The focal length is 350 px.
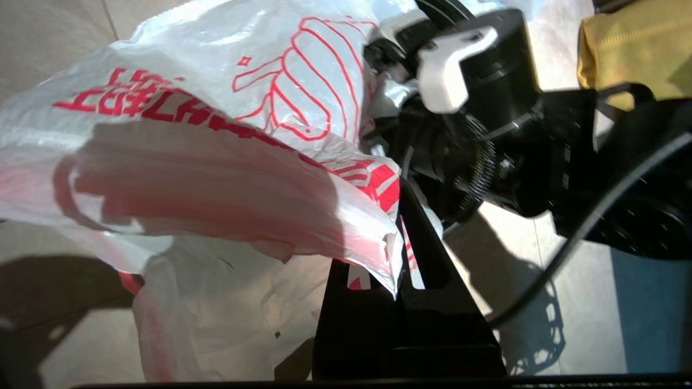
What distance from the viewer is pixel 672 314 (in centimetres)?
82.3

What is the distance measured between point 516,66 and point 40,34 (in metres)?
0.608

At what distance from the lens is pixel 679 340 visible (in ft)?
2.748

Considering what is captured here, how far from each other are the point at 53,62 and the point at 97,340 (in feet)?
1.368

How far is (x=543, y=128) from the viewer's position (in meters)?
0.191

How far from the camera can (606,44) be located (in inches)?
24.86

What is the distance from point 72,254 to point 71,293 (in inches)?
2.38

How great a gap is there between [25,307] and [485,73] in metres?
0.688

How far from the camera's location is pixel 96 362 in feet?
1.814

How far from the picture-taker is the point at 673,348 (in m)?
0.836

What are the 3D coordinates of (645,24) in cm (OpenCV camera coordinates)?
(49.7, -28.5, 57.5)

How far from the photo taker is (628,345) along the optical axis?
80.4cm

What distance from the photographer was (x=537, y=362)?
29.50 inches

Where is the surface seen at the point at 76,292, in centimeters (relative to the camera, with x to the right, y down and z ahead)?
(-41.0, 14.5, 53.6)

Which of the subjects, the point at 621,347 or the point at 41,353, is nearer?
the point at 41,353

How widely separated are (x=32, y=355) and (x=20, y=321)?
5.7cm

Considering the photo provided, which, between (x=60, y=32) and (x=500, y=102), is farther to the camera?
(x=60, y=32)

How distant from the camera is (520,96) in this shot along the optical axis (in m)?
0.178

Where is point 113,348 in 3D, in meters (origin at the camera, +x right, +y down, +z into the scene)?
(-0.367, 0.240, 0.556)

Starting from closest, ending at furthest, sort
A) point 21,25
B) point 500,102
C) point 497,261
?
point 500,102
point 21,25
point 497,261

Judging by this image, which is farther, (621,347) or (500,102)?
(621,347)

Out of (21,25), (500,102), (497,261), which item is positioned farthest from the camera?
(497,261)

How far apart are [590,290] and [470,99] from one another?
0.800m
